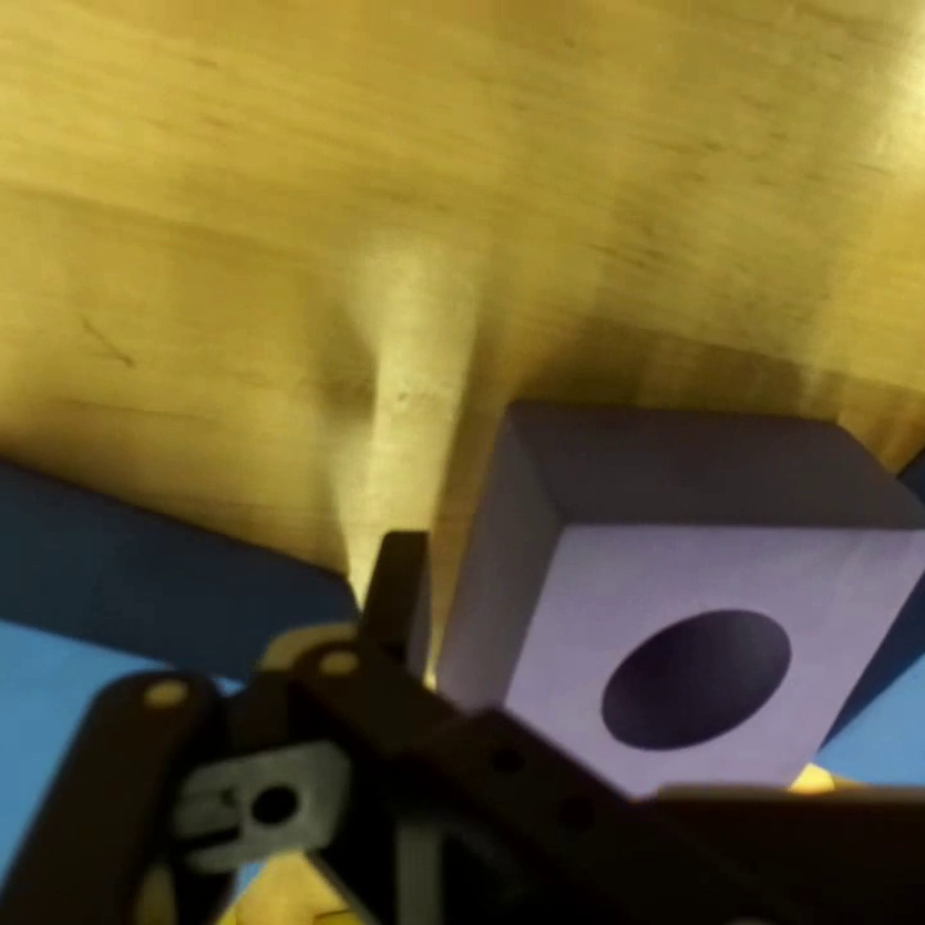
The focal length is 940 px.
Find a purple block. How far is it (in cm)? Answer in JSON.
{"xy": [721, 577], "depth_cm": 16.1}
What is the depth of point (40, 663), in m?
0.14
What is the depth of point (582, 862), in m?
0.08
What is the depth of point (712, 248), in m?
0.17
